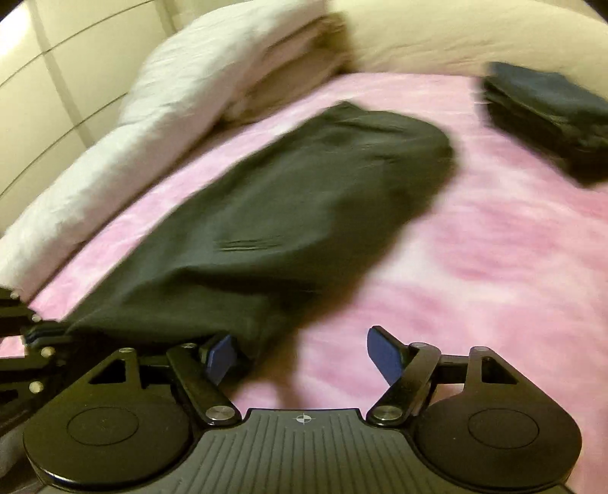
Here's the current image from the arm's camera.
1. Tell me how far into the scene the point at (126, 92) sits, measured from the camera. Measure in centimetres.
Approximately 122.1 cm
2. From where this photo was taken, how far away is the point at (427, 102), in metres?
Approximately 0.385 m
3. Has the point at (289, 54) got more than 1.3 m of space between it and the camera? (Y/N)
N
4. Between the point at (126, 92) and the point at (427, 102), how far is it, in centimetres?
Approximately 161.7 cm
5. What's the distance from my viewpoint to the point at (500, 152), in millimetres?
Approximately 249 mm
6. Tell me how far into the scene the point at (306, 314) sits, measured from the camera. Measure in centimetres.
Approximately 19.2 cm
